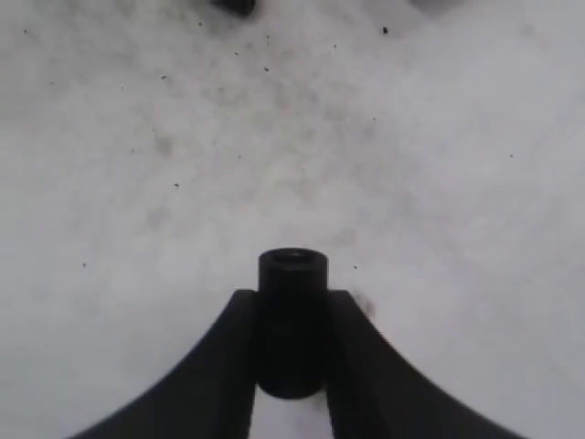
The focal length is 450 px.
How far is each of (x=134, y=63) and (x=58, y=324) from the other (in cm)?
11.8

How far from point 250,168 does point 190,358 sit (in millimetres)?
137

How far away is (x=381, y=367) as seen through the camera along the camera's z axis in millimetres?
81

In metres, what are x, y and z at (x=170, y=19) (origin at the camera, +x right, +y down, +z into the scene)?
(-0.059, -0.087, 0.218)

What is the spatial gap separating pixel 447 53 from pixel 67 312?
23.1 cm

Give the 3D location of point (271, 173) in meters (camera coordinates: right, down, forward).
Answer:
(-0.010, -0.012, 0.215)

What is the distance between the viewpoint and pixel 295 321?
0.105 meters

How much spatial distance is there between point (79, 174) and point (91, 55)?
5.6 centimetres

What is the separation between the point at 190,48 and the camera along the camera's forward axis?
0.715ft

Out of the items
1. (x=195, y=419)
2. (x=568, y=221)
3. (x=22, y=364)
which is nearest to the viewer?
(x=195, y=419)

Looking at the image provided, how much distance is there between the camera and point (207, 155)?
209 mm

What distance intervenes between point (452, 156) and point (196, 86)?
137mm

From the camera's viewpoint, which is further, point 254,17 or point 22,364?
point 254,17

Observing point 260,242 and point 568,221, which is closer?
point 260,242

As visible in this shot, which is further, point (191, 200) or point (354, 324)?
point (191, 200)

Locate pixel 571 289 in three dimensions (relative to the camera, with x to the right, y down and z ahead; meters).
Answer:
(0.149, 0.048, 0.242)

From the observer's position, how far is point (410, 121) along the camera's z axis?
240 millimetres

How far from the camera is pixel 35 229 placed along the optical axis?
0.612ft

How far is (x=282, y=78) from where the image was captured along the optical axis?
0.227 metres

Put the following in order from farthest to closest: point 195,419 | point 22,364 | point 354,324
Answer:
1. point 22,364
2. point 354,324
3. point 195,419

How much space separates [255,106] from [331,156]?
45mm

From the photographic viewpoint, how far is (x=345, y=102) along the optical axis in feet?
0.763

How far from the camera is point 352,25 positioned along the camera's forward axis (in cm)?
24.3
